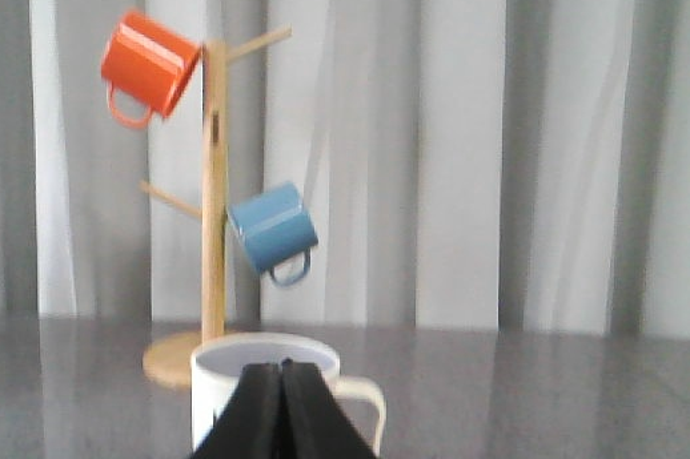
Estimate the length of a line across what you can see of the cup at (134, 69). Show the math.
Real size ≈ 7.2 cm
Edge pixels: (104, 53), (180, 95)
Size in pixels = √((180 − 104)² + (95 − 53)²) = 87 px
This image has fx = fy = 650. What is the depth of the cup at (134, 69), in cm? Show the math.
Depth = focal length × real size ÷ size in pixels = 650 × 7.2 ÷ 87 = 53.8 cm
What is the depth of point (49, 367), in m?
0.614
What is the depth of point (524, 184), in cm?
75.6
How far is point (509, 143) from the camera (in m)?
0.752
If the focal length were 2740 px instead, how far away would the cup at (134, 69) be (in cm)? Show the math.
Depth = focal length × real size ÷ size in pixels = 2740 × 7.2 ÷ 87 = 226.8 cm
